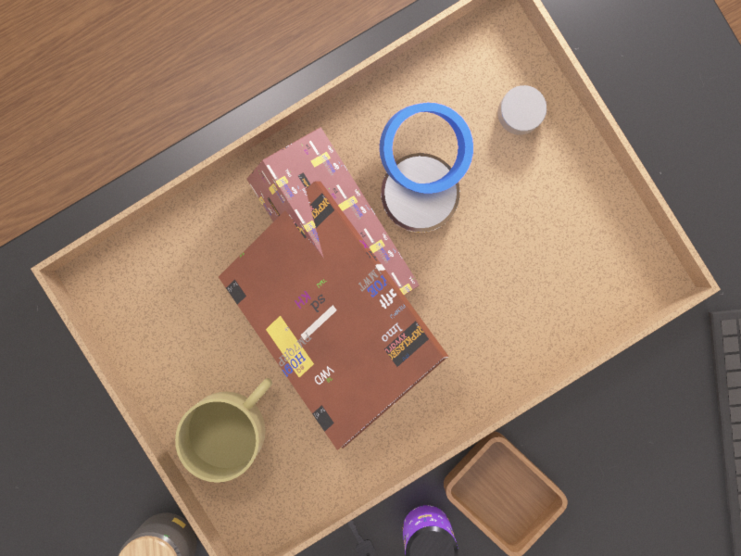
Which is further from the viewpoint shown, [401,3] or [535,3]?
[401,3]

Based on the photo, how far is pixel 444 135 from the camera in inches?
59.75

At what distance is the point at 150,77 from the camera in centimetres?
228.6

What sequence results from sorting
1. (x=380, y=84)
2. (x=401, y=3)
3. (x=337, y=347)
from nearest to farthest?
(x=337, y=347) → (x=380, y=84) → (x=401, y=3)

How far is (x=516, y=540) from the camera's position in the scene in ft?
4.980

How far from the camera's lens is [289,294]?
4.731ft

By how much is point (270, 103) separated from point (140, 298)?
25.7 cm

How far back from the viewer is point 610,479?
152.1 centimetres

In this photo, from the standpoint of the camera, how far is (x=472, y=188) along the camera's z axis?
151.8 centimetres

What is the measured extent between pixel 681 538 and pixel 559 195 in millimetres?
401

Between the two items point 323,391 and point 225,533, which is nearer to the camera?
point 323,391

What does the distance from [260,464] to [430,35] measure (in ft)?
1.656

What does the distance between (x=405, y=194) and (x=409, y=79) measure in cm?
13.3

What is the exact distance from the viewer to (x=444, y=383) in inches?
59.77

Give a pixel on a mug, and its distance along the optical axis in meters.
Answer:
[221,435], 1.514 meters

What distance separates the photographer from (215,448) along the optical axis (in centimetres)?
151.4

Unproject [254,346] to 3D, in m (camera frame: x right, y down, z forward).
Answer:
(-0.128, 0.075, 1.518)

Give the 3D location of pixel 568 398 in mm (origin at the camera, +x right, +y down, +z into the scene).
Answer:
(217, 133, 1521)
